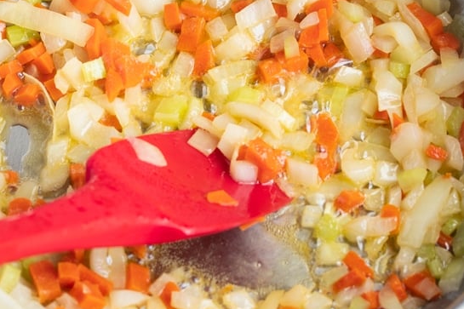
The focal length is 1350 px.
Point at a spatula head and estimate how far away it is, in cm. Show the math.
Position in the image: (174, 190)
Opposite edges: (87, 176), (284, 205)
Apparent size = sqrt((284 - 87)^2 + (205 - 176)^2) = 199 px
True size: about 8.0 cm
Distance = focal length * true size / apparent size = 1350 * 8.0 / 199 = 54.3 cm
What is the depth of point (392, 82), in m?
0.588
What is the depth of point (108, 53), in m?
0.604
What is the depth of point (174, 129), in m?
0.592
